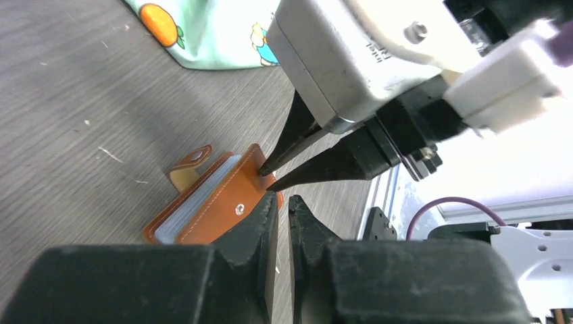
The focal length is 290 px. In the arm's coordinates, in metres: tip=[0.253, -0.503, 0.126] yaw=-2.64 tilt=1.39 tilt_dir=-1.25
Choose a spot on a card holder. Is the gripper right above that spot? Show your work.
Card holder: at (219, 198)
Where the gripper would land: (208, 222)
Gap right in the picture ≈ 0.006 m
Gap up in the picture ≈ 0.017 m
Picture right, in the arm's axes = (cos(yaw), sin(yaw)) = (cos(-2.64), sin(-2.64)) = (-0.877, -0.481)
Picture up, in the arm's axes = (-sin(yaw), cos(yaw)) = (0.481, -0.877)
Move = gap right × picture right + gap up × picture up = 0.006 × (-0.877, -0.481) + 0.017 × (0.481, -0.877) = (0.003, -0.018) m
Target = tip + move = (0.253, -0.503) + (0.003, -0.018) = (0.256, -0.521) m
Distance to move = √(0.003² + (-0.018)²) = 0.018 m
Lined up (within 0.02 m)? 0.018 < 0.02, so yes
